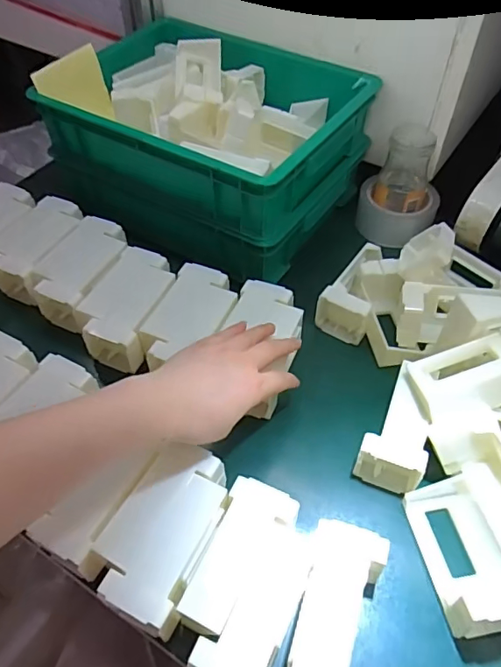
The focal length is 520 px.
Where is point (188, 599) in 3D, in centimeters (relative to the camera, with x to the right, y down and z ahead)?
(-4.3, 18.3, 35.6)

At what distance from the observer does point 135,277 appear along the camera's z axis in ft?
1.818

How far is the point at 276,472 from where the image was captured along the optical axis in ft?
1.529

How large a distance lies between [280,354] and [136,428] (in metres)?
0.166

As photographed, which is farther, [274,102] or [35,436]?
[274,102]

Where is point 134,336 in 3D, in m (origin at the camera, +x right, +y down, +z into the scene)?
(-0.114, 0.003, 0.510)

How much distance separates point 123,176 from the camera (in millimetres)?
616

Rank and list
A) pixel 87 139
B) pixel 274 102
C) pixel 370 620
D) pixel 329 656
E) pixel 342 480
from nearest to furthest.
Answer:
pixel 329 656 → pixel 370 620 → pixel 342 480 → pixel 87 139 → pixel 274 102

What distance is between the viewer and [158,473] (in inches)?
16.28

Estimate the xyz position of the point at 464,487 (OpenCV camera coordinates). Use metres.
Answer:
(0.183, 0.131, 0.441)

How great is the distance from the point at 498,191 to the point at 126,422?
482 mm

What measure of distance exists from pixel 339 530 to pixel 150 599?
143 mm

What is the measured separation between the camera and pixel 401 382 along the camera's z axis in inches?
18.45

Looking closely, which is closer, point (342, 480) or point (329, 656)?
point (329, 656)

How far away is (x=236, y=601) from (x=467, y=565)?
19.2 cm

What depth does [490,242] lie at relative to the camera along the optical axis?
58.3 centimetres

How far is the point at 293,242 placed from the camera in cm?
60.4

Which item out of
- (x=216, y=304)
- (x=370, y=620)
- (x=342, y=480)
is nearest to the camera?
(x=370, y=620)

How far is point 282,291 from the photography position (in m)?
0.539

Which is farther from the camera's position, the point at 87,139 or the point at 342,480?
the point at 87,139

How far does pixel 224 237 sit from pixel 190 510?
0.313m

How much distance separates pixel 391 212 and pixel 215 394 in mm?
390

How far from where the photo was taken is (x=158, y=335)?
1.664ft
